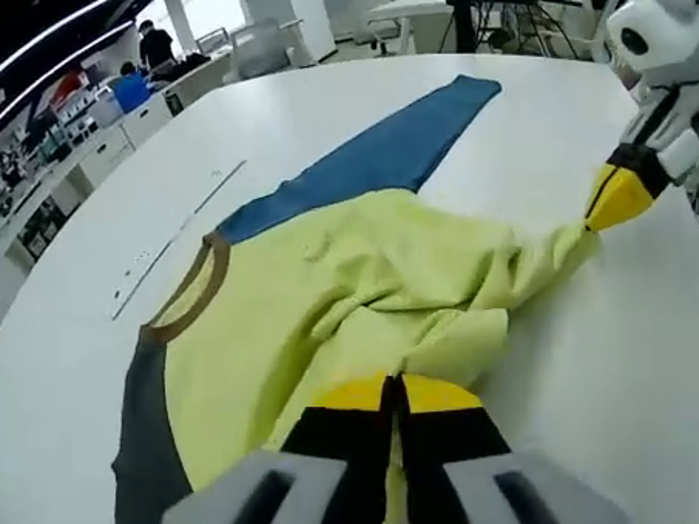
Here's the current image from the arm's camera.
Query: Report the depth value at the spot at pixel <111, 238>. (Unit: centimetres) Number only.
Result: 43.8
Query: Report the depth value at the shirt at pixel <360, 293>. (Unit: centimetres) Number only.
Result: 21.7
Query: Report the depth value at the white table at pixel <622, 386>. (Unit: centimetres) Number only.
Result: 13.2
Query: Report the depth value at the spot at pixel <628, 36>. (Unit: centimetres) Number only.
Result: 11.1
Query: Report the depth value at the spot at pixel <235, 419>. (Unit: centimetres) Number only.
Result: 19.1
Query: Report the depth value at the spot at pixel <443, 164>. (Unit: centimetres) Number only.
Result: 31.1
